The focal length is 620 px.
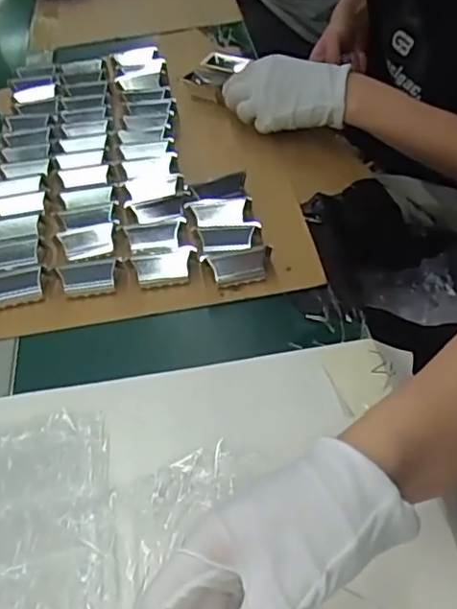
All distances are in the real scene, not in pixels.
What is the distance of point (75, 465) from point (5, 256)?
0.875 feet

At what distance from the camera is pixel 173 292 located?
586 mm

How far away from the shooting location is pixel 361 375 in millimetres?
490

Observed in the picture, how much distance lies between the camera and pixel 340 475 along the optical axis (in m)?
0.285

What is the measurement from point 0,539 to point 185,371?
0.185 metres

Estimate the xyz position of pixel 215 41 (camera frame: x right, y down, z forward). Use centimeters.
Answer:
(-2.1, -43.6, 104.6)

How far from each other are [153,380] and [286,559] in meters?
0.263

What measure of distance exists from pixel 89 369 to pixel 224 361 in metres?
0.112

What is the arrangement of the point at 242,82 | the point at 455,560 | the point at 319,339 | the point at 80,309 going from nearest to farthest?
the point at 455,560, the point at 319,339, the point at 80,309, the point at 242,82

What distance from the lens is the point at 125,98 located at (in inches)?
32.59

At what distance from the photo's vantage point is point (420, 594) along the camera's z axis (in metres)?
0.367

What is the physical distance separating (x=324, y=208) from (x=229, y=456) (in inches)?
13.21

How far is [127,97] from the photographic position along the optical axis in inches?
32.60

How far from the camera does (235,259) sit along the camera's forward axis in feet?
1.890

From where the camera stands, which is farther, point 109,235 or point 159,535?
point 109,235

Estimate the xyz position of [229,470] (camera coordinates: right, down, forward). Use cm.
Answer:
(0.1, 11.1, 40.7)

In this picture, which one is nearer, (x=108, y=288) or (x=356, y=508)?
(x=356, y=508)

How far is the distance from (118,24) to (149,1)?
3.36 inches

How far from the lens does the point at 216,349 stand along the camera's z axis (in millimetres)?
526

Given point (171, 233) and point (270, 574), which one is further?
point (171, 233)

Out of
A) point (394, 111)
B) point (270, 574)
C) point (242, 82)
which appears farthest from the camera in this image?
point (242, 82)

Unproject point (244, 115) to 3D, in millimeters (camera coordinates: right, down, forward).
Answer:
(20, -231, 769)

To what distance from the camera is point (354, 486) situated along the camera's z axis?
0.918ft
